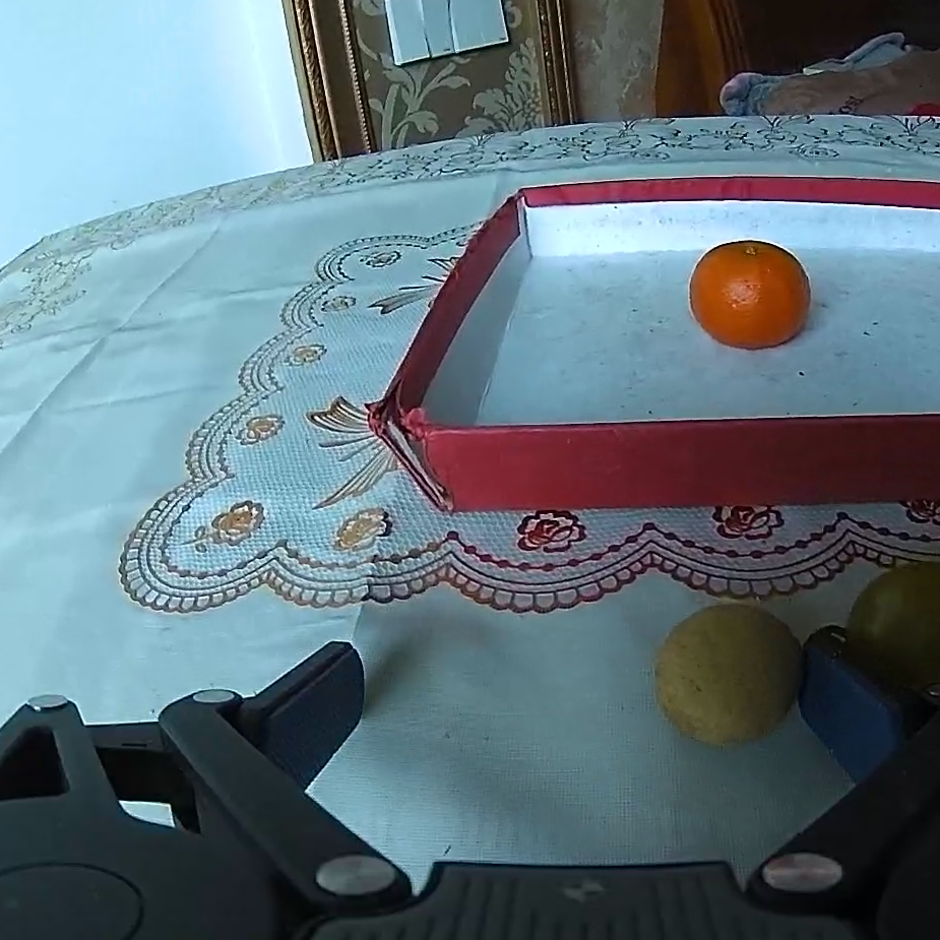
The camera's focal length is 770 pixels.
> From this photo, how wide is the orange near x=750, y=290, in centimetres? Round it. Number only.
4
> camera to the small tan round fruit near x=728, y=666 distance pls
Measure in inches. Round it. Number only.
5
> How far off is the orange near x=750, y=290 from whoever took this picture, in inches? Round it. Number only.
10
